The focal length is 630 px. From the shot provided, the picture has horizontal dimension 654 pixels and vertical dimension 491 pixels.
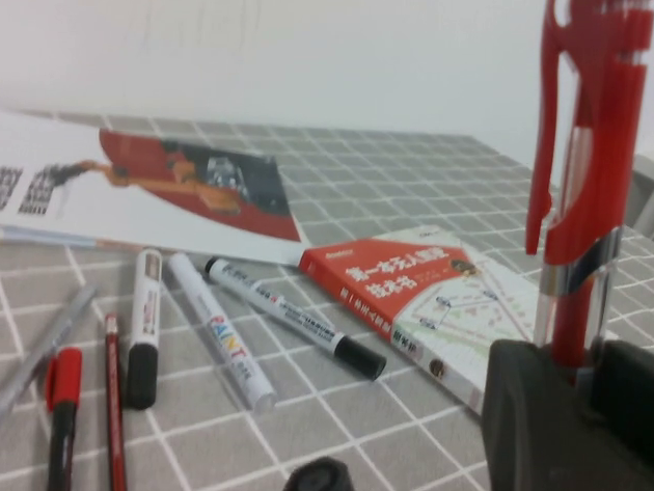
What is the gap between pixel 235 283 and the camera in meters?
0.434

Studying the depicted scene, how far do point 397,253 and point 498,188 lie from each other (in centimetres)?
31.7

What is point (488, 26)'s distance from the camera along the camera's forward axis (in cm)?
87.4

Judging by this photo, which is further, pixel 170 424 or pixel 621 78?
pixel 170 424

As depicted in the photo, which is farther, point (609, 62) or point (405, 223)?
point (405, 223)

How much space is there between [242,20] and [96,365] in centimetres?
47.2

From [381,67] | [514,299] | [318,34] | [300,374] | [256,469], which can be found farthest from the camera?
[381,67]

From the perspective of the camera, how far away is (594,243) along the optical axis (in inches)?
4.09

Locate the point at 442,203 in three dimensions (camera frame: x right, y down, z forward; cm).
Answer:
(12.8, -4.6, 69.7)

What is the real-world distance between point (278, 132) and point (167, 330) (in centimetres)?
42.8

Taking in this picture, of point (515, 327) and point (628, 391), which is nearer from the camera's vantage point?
point (628, 391)

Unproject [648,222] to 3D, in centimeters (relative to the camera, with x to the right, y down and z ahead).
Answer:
(62.6, -4.4, 124.6)

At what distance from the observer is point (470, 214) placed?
69.0cm

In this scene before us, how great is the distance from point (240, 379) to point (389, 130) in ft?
1.982

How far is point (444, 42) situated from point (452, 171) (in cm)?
18.7

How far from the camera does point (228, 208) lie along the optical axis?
0.550 m

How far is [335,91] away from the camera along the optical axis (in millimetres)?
810

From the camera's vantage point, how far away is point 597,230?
0.338 feet

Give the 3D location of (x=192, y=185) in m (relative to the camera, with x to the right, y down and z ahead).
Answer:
(-0.122, -0.055, 0.571)

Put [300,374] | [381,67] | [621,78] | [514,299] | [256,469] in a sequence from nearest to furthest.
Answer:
1. [621,78]
2. [256,469]
3. [300,374]
4. [514,299]
5. [381,67]

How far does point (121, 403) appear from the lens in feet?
1.068

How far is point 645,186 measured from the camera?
125.0 centimetres

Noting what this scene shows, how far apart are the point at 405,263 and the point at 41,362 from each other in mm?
285
